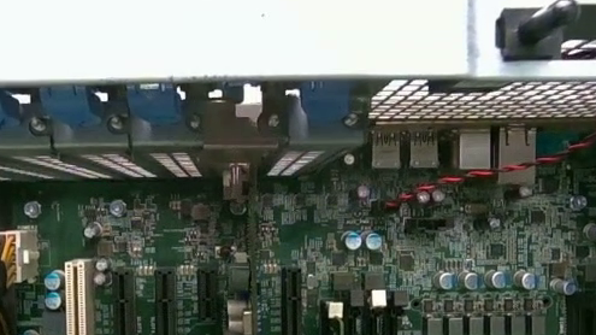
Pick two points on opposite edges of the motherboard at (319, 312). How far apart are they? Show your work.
Physical size: about 28.6 cm
Opposite edges: (17, 303), (595, 321)
Size in pixels = sqrt((595 - 17)^2 + (321 - 303)^2) = 578 px
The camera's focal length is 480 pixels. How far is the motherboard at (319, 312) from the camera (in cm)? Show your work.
Depth = focal length * physical size / size in pixels = 480 * 28.6 / 578 = 23.8 cm
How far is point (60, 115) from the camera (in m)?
0.115
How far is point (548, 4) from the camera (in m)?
0.085
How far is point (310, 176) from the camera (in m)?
0.232
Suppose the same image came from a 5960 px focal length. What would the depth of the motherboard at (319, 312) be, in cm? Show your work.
Depth = focal length * physical size / size in pixels = 5960 * 28.6 / 578 = 294.9 cm
